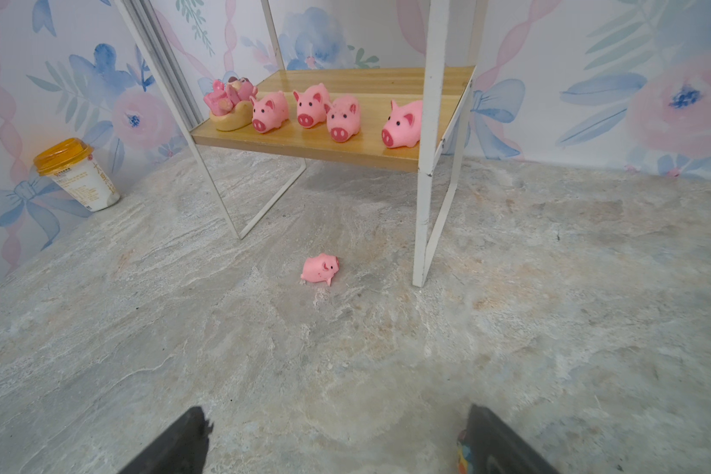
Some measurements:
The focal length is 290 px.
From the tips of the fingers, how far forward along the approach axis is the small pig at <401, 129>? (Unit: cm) Approximately 18.8 cm.
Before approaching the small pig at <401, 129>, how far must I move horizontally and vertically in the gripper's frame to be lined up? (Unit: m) 0.046 m to the right / 0.070 m up.
